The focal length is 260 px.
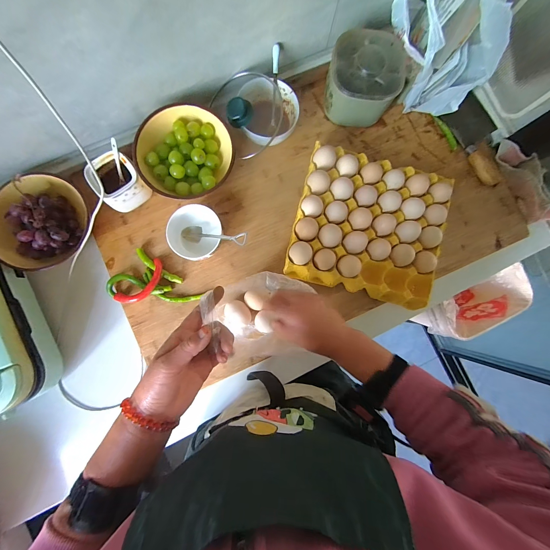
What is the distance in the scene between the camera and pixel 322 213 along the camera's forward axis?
0.52m

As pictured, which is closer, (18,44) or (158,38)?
(18,44)

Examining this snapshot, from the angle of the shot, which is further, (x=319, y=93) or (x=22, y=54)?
(x=319, y=93)

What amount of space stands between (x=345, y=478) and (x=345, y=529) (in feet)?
0.11

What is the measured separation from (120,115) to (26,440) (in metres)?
0.66

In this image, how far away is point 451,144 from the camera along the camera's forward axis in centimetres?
57.5

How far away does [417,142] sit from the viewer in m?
0.58

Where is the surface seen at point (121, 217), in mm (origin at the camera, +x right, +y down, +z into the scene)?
(-315, -117, 531)

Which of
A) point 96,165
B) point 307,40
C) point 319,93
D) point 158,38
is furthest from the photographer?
point 319,93

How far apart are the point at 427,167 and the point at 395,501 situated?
60.0 cm

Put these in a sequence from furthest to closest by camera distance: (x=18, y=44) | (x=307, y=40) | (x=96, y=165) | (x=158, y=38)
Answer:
(x=307, y=40), (x=96, y=165), (x=158, y=38), (x=18, y=44)

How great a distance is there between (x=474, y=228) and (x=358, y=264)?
30.5cm

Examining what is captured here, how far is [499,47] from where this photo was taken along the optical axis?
0.38 m

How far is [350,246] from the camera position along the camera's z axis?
0.51 meters

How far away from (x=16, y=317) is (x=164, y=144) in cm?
40.5

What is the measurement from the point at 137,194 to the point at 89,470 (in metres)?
0.42

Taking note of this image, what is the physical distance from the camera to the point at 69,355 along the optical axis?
52.1 cm

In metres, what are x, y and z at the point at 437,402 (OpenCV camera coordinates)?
(0.186, 0.146, 0.296)

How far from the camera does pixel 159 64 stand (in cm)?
44.2

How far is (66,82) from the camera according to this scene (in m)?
0.39

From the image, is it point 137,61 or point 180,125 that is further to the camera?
point 180,125

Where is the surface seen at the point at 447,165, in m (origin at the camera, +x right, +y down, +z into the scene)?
(0.384, -0.244, 0.576)

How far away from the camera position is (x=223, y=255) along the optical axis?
0.54 metres
